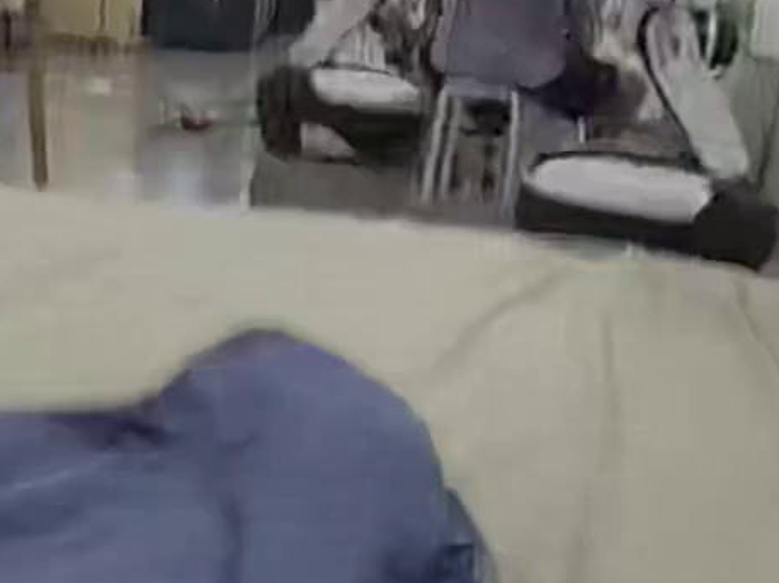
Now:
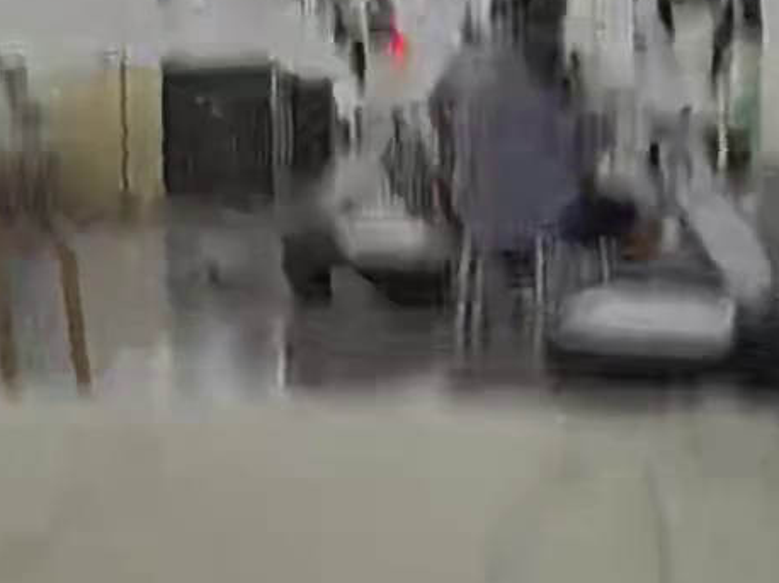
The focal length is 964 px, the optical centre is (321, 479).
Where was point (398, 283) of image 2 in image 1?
[371, 133]
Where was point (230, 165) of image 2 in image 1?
[210, 8]
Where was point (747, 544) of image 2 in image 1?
[697, 380]
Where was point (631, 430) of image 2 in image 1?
[590, 264]
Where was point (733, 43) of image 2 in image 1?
out of view
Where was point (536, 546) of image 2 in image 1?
[482, 356]
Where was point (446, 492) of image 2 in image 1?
[396, 302]
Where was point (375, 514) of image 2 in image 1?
[321, 314]
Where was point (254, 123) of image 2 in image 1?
out of view
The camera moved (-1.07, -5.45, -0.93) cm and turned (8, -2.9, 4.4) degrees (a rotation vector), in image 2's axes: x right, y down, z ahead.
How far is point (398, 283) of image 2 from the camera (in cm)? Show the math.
Same point in image 1: (371, 133)
Lens distortion: too large to triangulate
Depth: about 382.4 cm
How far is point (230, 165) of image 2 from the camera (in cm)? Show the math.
Same point in image 1: (210, 8)
Lens distortion: too large to triangulate
Depth: about 786.0 cm
